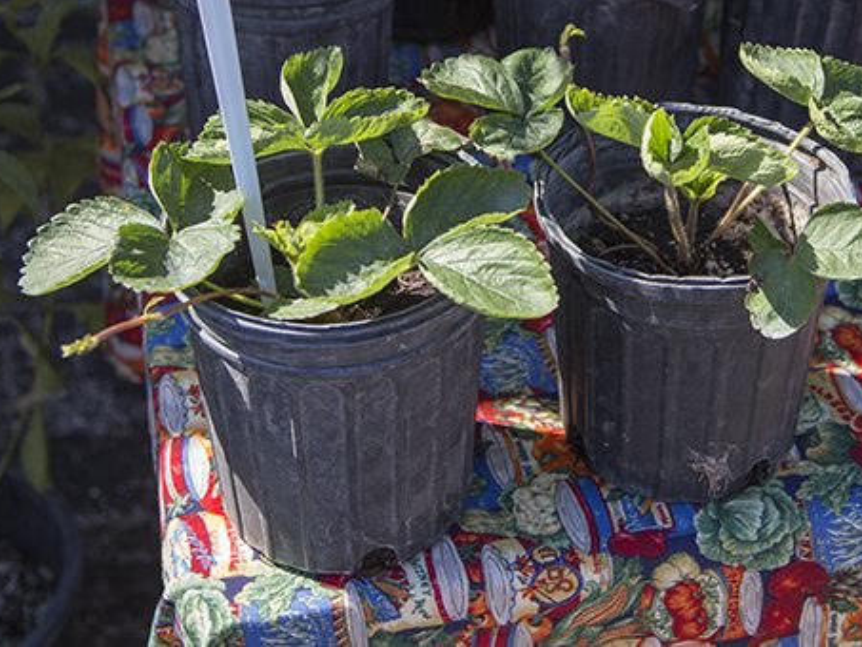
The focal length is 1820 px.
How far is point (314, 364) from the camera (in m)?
0.855
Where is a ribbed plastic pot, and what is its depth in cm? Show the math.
Position in the image: (339, 411)
Edge pixels: (297, 156), (366, 571)
Span in pixels = √((366 − 297)² + (571 − 156)²) = 421 px
True span ≈ 20.7 cm
Depth = focal length × true span / span in pixels = 1820 × 20.7 / 421 = 89.5 cm
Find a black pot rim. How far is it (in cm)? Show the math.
Position in the image: (668, 280)
Edge pixels: (554, 246), (824, 147)
Span in pixels = √((824 − 554)² + (246 − 147)²) = 288 px
True span ≈ 14.6 cm
Depth = focal length × true span / span in pixels = 1820 × 14.6 / 288 = 92.3 cm
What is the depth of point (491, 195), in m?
0.876
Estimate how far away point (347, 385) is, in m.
0.864
